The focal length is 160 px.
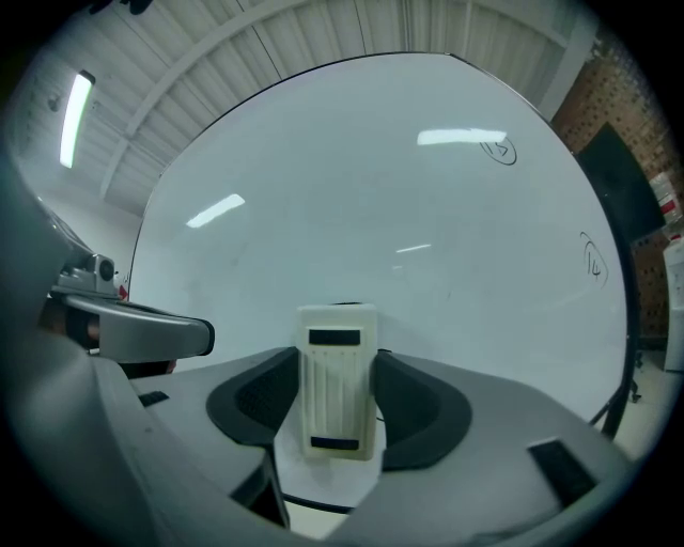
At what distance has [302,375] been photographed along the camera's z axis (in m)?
0.094
